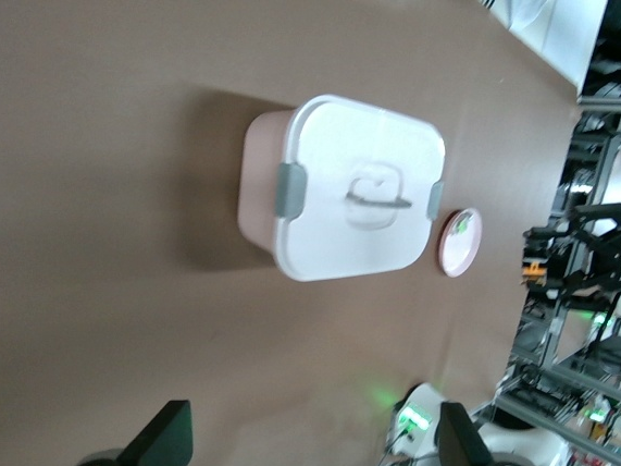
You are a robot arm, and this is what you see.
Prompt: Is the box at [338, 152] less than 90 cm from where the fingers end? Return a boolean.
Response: True

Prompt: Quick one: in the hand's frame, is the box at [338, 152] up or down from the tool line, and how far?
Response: 17.3 cm up

